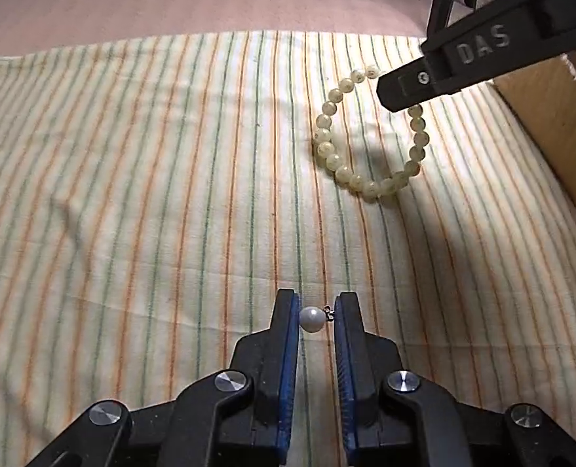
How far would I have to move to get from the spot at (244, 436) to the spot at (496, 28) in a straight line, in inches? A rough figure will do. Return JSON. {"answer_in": 4}
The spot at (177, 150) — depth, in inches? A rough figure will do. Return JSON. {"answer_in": 7}
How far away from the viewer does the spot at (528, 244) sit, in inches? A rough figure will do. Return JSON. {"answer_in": 7}
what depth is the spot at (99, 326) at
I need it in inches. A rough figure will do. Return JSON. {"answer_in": 5}
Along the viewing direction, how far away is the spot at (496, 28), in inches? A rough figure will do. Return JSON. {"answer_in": 3}
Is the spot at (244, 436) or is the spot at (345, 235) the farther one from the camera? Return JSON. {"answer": "spot at (345, 235)"}
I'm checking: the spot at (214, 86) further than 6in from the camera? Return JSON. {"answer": true}
